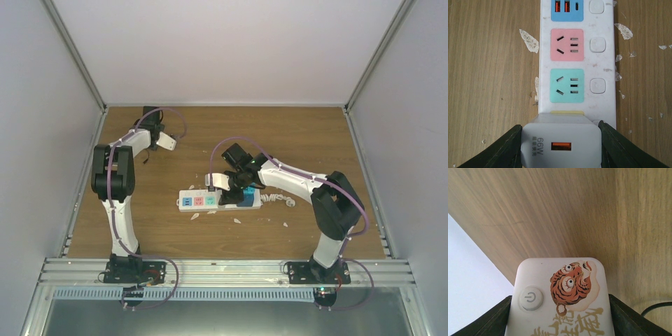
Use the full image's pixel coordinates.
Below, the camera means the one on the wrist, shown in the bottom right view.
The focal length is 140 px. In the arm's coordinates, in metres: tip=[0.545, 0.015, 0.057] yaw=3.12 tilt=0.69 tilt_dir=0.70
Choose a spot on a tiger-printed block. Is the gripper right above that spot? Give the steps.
Tiger-printed block: at (563, 284)
Where the gripper would land: (584, 263)
Offset right in the image ≈ 0.000 m
Offset up in the image ≈ 0.022 m, ignoring height (the point only appears below the landing spot because of the viewpoint)
Image right, in the arm's axes = (cos(yaw), sin(yaw)) = (cos(3.12), sin(3.12)) = (-1.000, 0.022)
Image up, in the arm's axes = (-sin(yaw), cos(yaw)) = (-0.022, -1.000)
Move = offset right · image right + offset up · image up = 0.000 · (-1.000, 0.022) + 0.022 · (-0.022, -1.000) = (0.000, -0.022) m
New position = tip + move = (0.545, 0.015) + (0.000, -0.022) = (0.545, -0.007) m
Distance to move = √(0.000² + (-0.022)²) = 0.022 m
Lined up (within 0.02 m)? 0.022 ≥ 0.02, so no
